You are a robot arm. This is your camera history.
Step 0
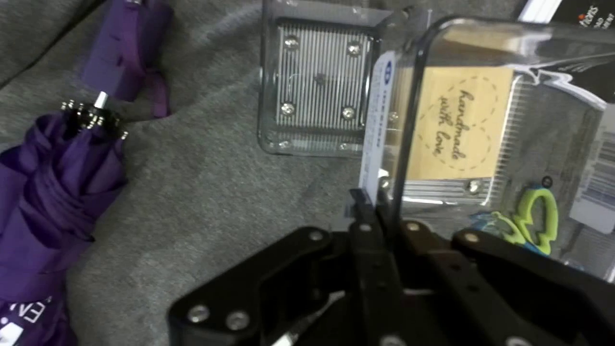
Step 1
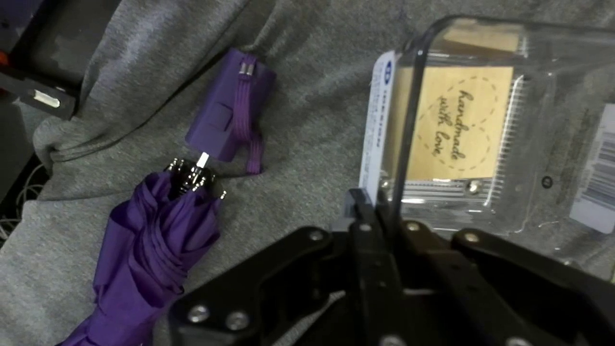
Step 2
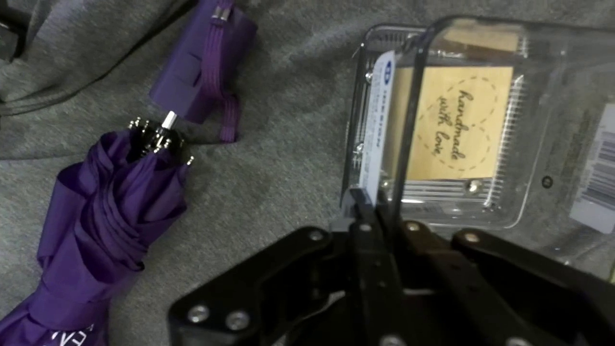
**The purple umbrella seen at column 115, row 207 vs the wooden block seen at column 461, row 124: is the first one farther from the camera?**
yes

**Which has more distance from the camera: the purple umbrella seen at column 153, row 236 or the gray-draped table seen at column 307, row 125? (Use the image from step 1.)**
the gray-draped table

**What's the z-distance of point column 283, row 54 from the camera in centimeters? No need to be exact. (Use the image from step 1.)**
27 centimetres

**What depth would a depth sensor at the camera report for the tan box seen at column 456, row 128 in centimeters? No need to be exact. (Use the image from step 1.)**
18 centimetres

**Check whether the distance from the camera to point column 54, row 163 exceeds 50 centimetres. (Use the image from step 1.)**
no

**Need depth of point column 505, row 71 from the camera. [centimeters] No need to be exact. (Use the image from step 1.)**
18 centimetres

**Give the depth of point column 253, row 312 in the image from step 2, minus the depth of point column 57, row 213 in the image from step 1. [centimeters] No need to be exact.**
-20 centimetres

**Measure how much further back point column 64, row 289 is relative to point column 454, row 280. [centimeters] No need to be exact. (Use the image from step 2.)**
13 centimetres

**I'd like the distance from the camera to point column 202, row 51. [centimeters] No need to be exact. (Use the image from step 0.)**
28 centimetres

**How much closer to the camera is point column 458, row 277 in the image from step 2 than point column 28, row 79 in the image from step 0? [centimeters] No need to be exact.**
17 centimetres

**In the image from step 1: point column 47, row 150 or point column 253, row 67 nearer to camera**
point column 253, row 67

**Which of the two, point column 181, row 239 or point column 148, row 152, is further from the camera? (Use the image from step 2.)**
point column 181, row 239

